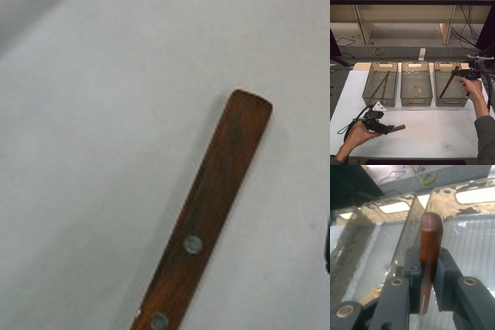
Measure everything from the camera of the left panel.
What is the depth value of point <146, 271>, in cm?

15.8 cm

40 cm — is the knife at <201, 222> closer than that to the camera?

Yes

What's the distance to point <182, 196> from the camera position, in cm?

16.8 cm

